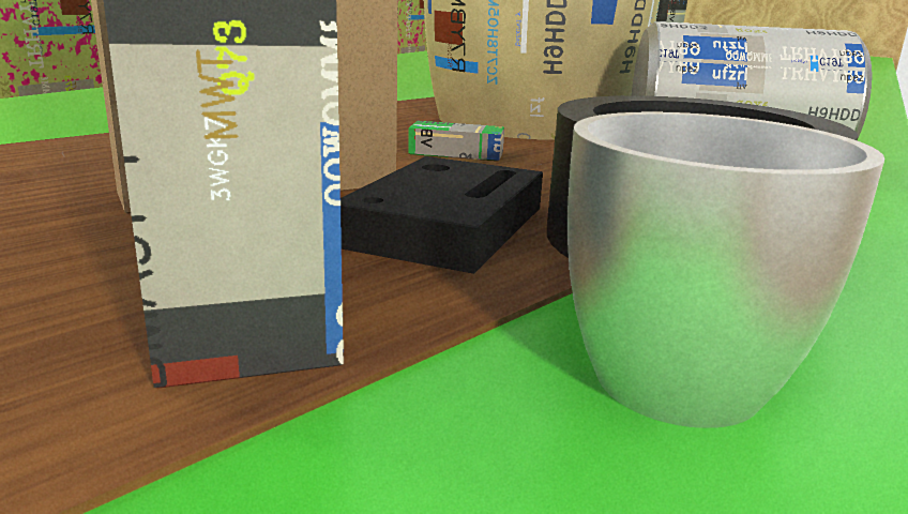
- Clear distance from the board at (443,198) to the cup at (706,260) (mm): 50
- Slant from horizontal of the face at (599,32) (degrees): 85
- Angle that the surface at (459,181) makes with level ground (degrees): 0
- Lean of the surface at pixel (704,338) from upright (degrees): 11
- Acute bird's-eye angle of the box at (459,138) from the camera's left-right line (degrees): 9
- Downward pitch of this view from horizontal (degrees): 21
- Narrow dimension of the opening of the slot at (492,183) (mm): 8
